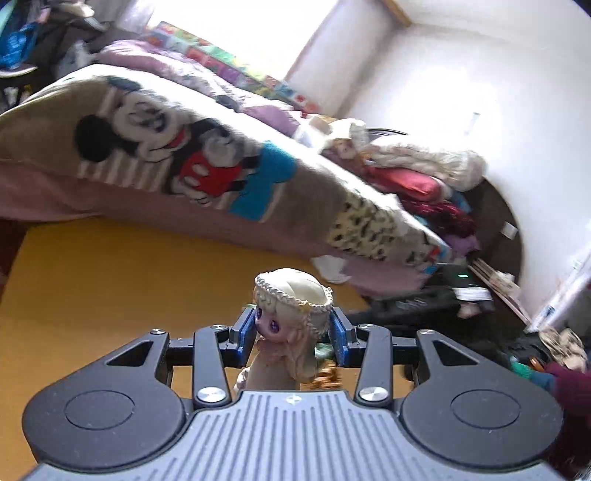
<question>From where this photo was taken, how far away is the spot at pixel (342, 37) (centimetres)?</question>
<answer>205.9</answer>
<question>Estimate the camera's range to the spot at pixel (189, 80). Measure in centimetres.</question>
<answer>132.5</answer>
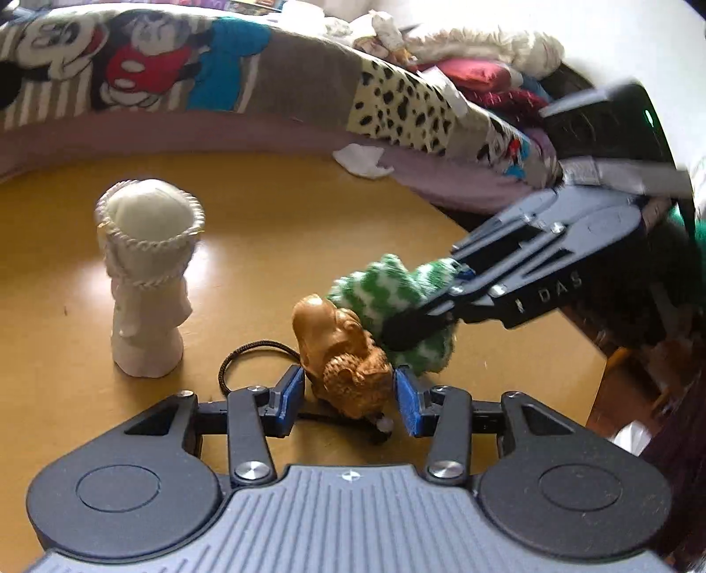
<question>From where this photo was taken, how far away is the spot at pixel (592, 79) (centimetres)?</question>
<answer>100.1</answer>
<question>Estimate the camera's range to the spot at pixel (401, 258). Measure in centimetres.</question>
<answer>30.8</answer>
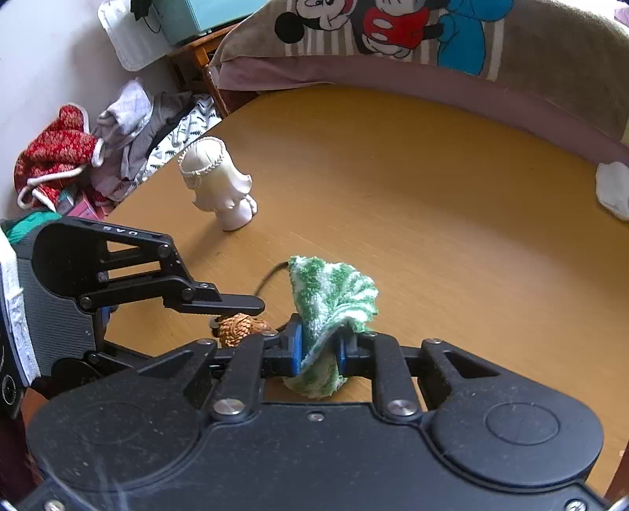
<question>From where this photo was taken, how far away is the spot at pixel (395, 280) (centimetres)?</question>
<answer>20.5</answer>
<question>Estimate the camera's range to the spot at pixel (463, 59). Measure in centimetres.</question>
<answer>26.2</answer>
